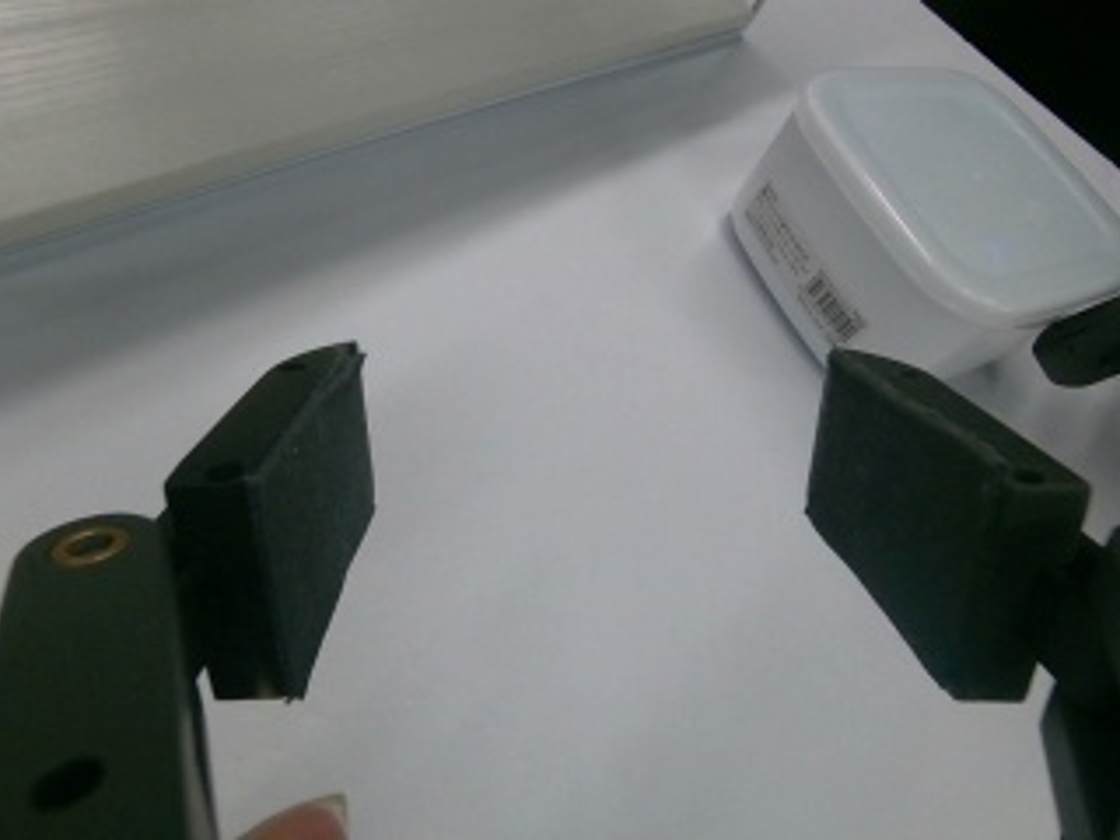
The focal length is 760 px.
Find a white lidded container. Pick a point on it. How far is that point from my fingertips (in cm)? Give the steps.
Where the fingertips would meet: pixel (576, 387), depth ≈ 10.8 cm
White lidded container: pixel (936, 211), depth ≈ 24.7 cm
Forward = object depth - fingertip depth = 24.7 - 10.8 = 13.9 cm
Right of the fingertips ≈ 12.4 cm
Down from the fingertips ≈ -6.4 cm
Straight-line distance = √(forward² + right² + down²) = √(13.9² + 12.4² + (-6.4)²) = 19.7 cm
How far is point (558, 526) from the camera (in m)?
0.218
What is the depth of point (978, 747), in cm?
22.9
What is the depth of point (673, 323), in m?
0.276
